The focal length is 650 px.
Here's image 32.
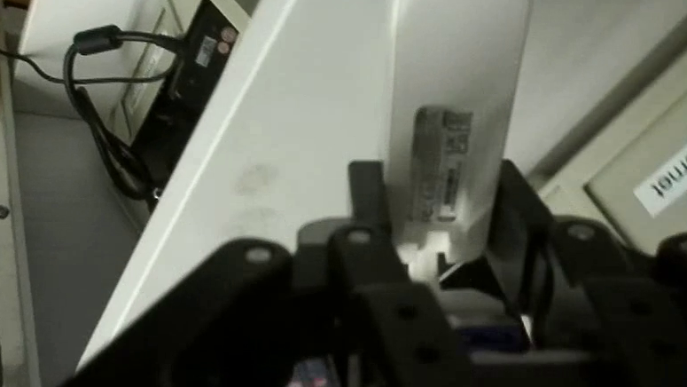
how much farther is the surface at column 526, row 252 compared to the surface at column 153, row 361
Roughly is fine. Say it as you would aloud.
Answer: four centimetres
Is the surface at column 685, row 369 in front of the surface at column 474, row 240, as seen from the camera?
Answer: yes
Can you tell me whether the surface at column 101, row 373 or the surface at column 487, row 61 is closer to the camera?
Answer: the surface at column 101, row 373
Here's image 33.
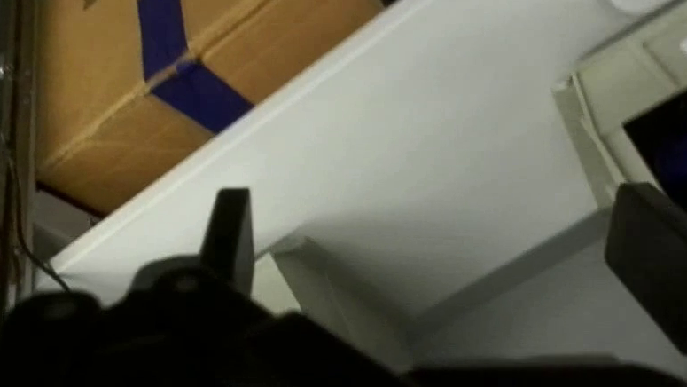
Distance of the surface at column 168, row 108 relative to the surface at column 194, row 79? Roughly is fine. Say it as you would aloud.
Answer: four centimetres
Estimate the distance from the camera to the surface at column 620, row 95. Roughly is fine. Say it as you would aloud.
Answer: thirty-eight centimetres
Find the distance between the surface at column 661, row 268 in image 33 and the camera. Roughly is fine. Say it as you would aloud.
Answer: fourteen centimetres
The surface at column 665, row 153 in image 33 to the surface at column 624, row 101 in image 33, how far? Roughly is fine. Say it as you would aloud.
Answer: seven centimetres
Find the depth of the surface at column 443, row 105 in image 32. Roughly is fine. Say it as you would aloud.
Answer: fourteen centimetres
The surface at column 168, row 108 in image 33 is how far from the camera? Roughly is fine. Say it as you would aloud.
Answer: fifty-four centimetres
